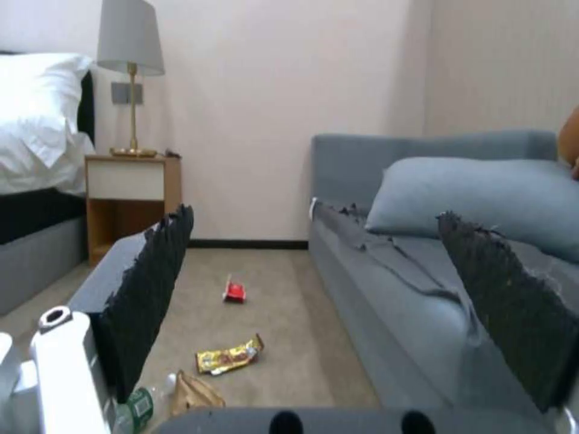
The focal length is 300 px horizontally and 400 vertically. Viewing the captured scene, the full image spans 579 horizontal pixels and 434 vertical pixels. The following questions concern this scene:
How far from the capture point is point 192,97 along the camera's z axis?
1809mm

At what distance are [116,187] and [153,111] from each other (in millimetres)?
493

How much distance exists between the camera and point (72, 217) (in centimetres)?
148.3

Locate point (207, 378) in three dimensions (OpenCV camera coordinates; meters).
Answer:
(-0.232, 0.339, 0.820)

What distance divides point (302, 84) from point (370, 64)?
0.457 meters

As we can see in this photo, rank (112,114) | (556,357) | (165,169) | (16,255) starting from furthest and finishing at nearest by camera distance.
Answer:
(112,114) → (165,169) → (16,255) → (556,357)

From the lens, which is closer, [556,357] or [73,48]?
[556,357]

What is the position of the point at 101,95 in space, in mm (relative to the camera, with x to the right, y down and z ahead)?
(-1138, -554, 1741)

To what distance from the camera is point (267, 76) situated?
184.0cm

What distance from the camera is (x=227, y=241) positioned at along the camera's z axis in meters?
1.905

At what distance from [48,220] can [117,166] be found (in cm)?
33.9

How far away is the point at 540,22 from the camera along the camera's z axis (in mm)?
1182

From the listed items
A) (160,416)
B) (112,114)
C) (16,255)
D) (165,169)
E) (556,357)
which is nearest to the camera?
(556,357)

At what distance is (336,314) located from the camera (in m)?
1.195

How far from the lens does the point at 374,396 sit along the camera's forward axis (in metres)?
0.794

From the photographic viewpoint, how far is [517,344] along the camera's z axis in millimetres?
86

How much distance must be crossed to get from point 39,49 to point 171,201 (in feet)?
3.340

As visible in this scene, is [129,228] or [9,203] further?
[129,228]

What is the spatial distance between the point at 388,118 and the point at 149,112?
153.0 cm

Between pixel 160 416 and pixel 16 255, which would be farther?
pixel 16 255

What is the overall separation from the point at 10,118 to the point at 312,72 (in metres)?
1.476

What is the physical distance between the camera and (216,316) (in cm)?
113.6

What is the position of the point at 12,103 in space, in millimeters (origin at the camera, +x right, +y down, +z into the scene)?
(-1090, -337, 1139)
